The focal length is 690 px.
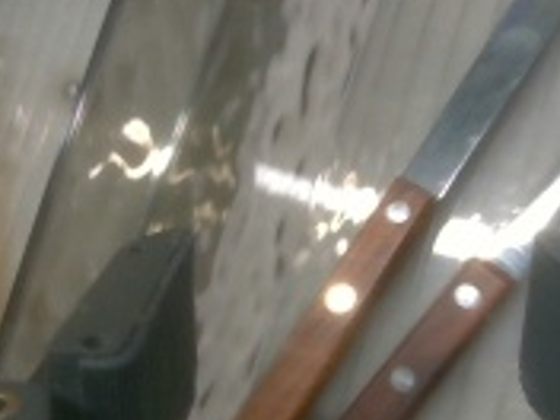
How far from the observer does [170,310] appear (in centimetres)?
8.4

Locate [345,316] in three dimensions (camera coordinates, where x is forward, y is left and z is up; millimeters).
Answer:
(190, -18, -29)

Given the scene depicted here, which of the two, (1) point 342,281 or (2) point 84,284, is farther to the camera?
(1) point 342,281

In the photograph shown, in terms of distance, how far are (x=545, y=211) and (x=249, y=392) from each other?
9.6 cm

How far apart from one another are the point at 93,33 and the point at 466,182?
152mm

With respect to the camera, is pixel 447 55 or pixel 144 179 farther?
pixel 447 55

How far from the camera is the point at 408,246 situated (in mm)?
194

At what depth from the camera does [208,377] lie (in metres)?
0.178

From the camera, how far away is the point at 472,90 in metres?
0.200

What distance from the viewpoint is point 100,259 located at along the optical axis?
0.565 ft

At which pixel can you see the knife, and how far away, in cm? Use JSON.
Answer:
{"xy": [453, 154], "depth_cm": 19.7}

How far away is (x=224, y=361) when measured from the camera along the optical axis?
183 mm

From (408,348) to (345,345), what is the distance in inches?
0.71

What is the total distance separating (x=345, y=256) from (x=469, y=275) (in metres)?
0.035

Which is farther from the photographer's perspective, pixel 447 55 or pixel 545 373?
pixel 447 55

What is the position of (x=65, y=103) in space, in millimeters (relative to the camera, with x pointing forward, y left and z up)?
(261, 80, 39)

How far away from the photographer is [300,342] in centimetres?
19.1

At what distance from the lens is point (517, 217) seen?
0.189 metres
